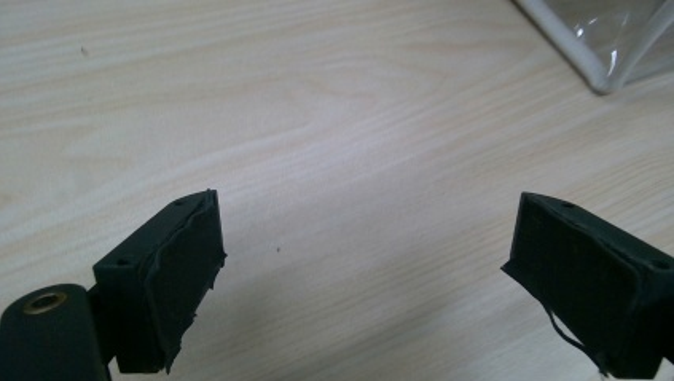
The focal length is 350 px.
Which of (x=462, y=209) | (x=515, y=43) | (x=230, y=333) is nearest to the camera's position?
(x=230, y=333)

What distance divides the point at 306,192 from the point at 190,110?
61 mm

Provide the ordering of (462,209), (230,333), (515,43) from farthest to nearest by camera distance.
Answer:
1. (515,43)
2. (462,209)
3. (230,333)

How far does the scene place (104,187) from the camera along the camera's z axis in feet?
0.414

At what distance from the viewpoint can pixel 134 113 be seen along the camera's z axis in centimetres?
14.1

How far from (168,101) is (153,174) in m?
0.035

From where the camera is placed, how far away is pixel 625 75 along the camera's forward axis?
0.566 ft

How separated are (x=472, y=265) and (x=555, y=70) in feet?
0.382

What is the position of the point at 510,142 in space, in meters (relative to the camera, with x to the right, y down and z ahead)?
(0.075, -0.021, 0.149)

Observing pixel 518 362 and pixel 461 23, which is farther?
pixel 461 23

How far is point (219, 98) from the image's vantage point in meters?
0.148

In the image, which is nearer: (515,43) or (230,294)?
(230,294)

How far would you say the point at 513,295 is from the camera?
119mm

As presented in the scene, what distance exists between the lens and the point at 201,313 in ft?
0.359

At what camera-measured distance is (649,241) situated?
0.132 m

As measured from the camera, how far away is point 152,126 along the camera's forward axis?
0.455 feet

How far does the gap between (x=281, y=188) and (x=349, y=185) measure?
26 mm

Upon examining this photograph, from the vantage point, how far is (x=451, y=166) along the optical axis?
142 millimetres

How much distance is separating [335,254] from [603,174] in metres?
0.119

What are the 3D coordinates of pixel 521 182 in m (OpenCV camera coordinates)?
(0.075, -0.003, 0.140)

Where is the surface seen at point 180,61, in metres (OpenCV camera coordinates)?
(-0.071, -0.058, 0.155)

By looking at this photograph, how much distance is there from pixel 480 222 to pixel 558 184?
4.1cm

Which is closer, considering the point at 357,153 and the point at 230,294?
the point at 230,294
